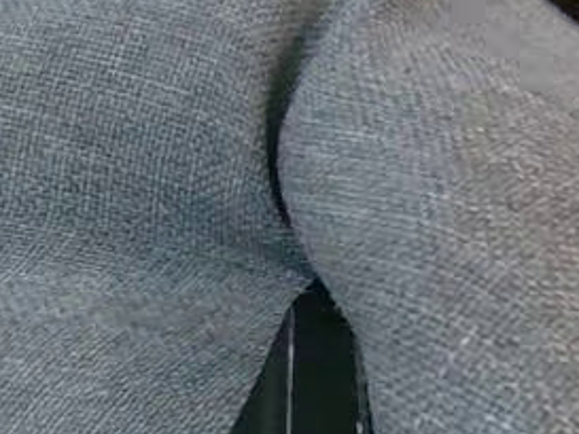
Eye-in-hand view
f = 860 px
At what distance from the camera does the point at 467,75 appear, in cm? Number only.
9.2
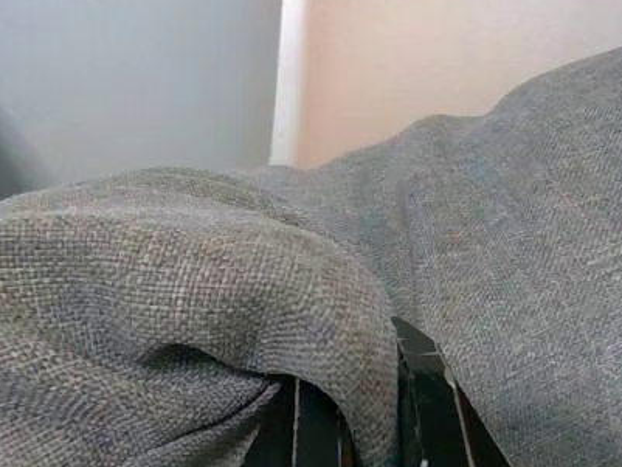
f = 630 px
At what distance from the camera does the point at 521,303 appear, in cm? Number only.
10.3
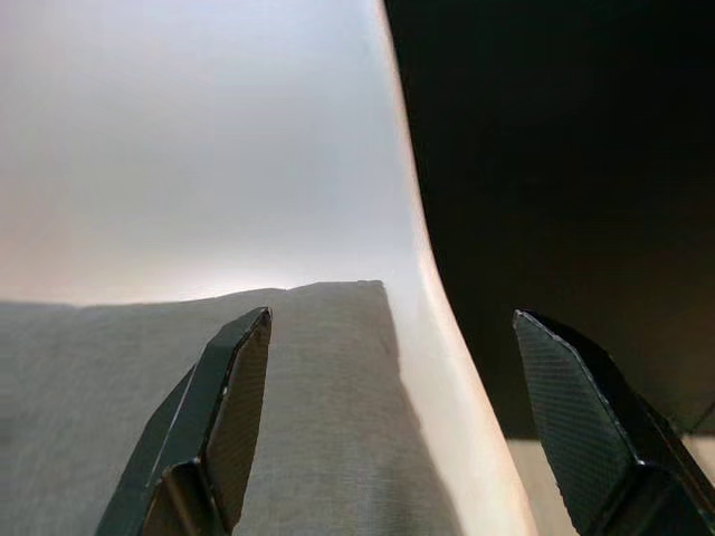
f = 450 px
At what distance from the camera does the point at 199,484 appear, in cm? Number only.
6.9
